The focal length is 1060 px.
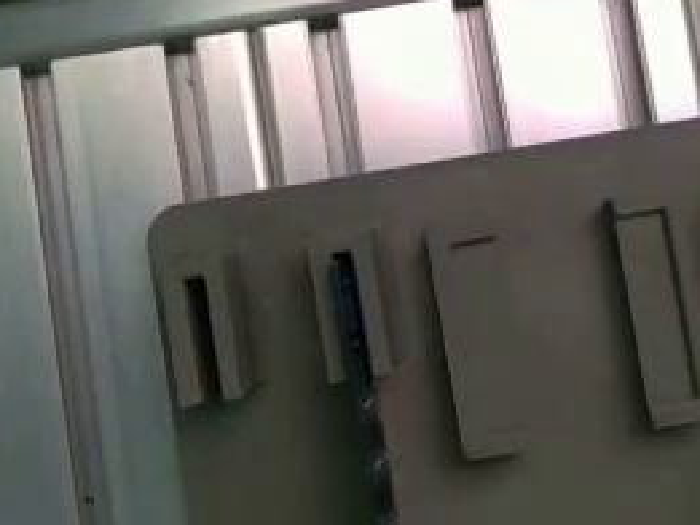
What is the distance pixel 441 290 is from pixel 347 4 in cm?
8.1

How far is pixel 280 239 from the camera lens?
0.917 feet

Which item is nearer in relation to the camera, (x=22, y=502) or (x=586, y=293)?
(x=586, y=293)

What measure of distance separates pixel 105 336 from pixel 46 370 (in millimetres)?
18

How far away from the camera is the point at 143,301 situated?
0.947 feet

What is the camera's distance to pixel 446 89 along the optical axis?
28.1 centimetres

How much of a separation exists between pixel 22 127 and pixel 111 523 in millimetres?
107

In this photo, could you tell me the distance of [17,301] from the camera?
11.48 inches

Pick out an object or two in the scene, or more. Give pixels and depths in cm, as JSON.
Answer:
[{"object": "small bracket", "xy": [355, 314], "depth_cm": 25.9}]

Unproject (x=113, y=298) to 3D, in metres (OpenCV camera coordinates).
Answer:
(-0.062, 0.009, 0.289)

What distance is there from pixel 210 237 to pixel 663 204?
0.384 feet

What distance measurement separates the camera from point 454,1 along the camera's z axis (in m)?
0.281

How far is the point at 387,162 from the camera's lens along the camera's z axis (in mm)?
282

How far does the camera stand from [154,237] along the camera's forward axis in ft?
0.927

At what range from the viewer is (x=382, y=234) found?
276 mm

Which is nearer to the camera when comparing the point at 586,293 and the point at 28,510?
the point at 586,293

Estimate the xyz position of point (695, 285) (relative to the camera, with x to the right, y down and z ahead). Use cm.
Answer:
(8.7, 0.6, 26.2)
